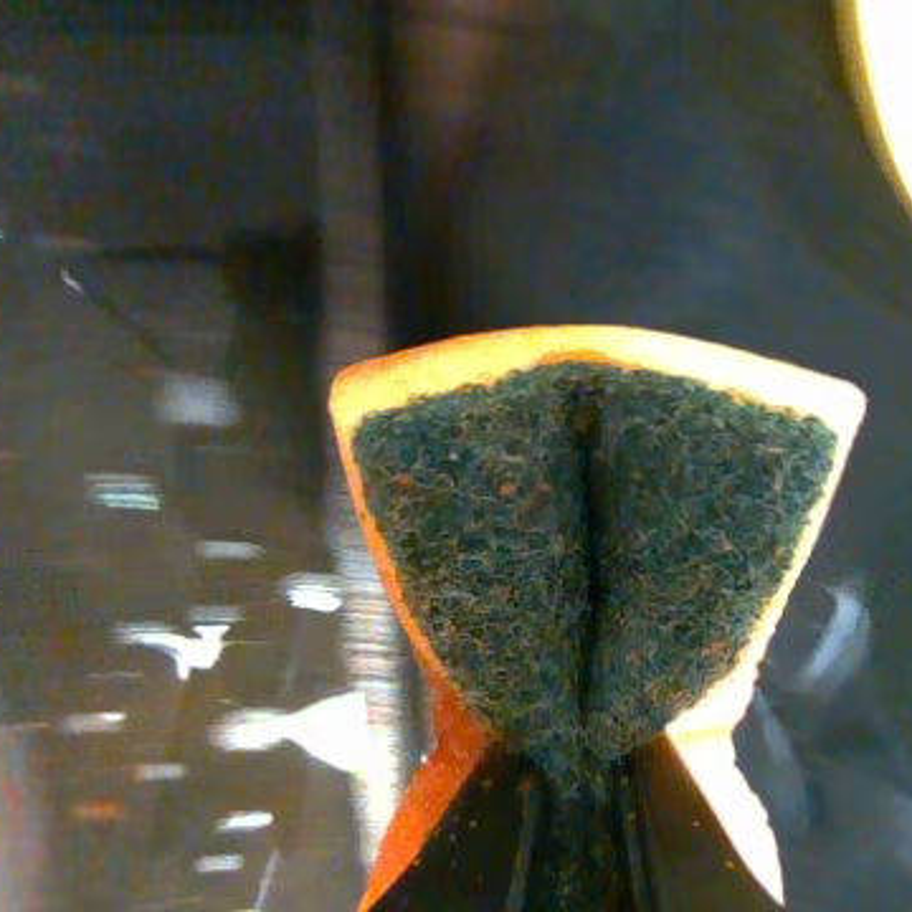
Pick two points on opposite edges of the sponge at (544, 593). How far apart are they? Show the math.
Actual span ~ 4.2 cm
Endpoints: (365, 529), (753, 668)
Apparent span = sqrt((753 - 365)**2 + (668 - 529)**2) = 412 px
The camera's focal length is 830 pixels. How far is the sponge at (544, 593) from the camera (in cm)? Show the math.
Depth = focal length * actual span / apparent span = 830 * 4.2 / 412 = 8.5 cm
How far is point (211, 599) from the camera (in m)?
0.153
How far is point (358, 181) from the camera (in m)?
0.145
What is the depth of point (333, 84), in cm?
14.1
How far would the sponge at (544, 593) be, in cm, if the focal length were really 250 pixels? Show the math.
Depth = focal length * actual span / apparent span = 250 * 4.2 / 412 = 2.5 cm
